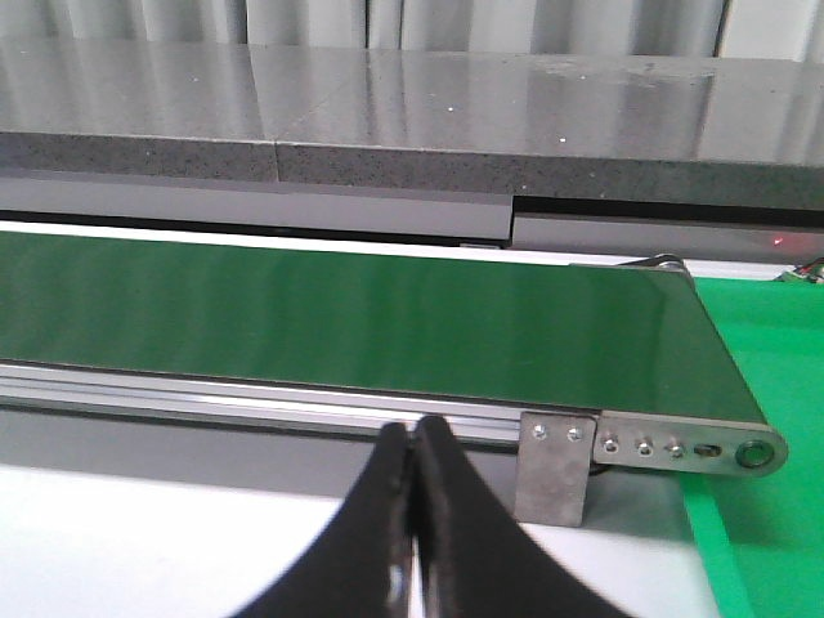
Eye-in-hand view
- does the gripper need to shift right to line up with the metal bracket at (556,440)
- Yes
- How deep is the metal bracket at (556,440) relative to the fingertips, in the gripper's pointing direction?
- I'd say 0.158m.
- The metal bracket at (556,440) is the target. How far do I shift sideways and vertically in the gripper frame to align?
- The gripper should go 0.066m to the right and 0.098m down.
